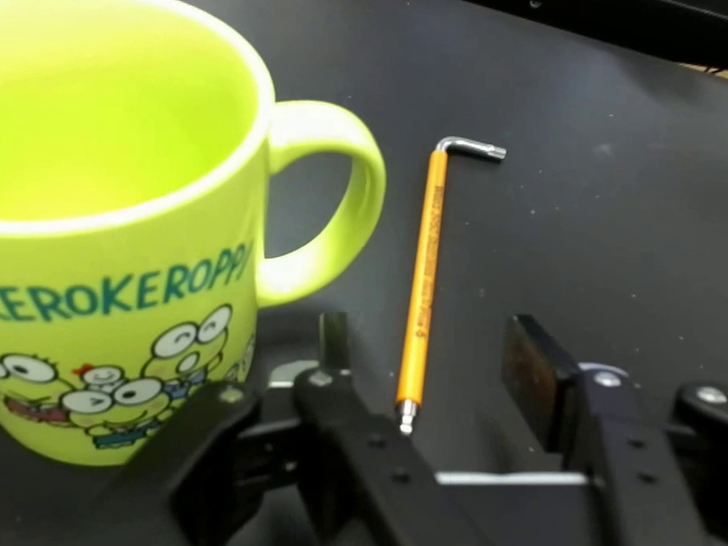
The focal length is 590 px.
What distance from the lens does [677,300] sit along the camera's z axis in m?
0.245

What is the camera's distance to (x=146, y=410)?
0.148m

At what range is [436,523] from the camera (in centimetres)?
7.5

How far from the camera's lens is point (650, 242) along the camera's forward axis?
26.6 cm

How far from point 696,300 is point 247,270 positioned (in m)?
0.192

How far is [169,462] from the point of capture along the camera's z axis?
0.094m

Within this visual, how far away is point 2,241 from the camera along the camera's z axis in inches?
3.65

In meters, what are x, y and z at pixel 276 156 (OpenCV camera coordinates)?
(-0.023, -0.030, 0.151)

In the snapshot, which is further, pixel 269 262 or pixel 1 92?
pixel 269 262

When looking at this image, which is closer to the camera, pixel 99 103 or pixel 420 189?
pixel 99 103

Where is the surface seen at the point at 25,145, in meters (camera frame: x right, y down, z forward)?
(-0.094, -0.035, 0.157)

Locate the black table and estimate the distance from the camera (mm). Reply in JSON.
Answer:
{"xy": [609, 230], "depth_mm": 267}

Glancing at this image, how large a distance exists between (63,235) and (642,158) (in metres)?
0.289

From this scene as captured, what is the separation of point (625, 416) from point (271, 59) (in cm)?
26.6

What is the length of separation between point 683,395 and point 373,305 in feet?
0.367

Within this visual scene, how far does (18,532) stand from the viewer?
147 millimetres

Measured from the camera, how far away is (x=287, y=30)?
335mm

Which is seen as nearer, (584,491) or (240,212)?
(584,491)
